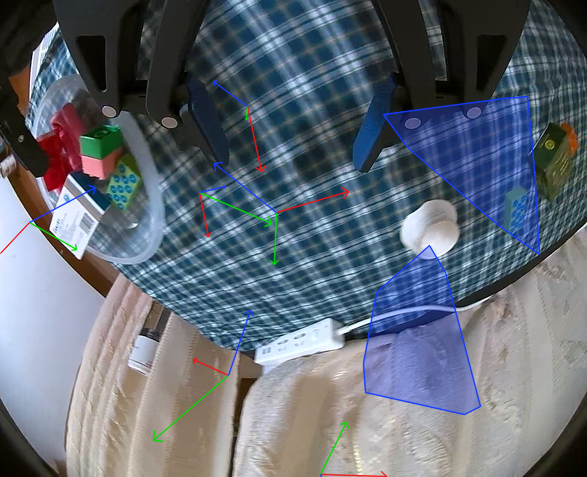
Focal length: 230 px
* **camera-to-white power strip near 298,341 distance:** 33.4 centimetres
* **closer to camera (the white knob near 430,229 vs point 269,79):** point 269,79
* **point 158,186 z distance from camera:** 15.3 centimetres
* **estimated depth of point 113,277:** 170.7 centimetres
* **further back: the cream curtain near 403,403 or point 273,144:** the cream curtain near 403,403
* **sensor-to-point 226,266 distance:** 25.3 centimetres
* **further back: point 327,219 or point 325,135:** point 327,219
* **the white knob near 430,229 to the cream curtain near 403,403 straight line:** 23.2 centimetres
